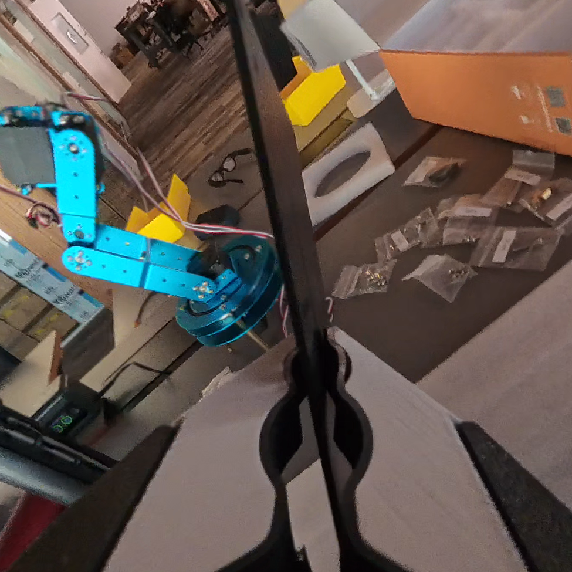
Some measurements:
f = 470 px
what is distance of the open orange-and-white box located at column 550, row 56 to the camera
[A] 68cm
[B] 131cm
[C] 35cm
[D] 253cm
[C]
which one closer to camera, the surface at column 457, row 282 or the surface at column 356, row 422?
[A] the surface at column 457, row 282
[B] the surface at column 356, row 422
[B]
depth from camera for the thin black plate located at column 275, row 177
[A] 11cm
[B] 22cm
[A]
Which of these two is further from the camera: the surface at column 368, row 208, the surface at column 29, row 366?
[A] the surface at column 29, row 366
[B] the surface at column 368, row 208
[A]
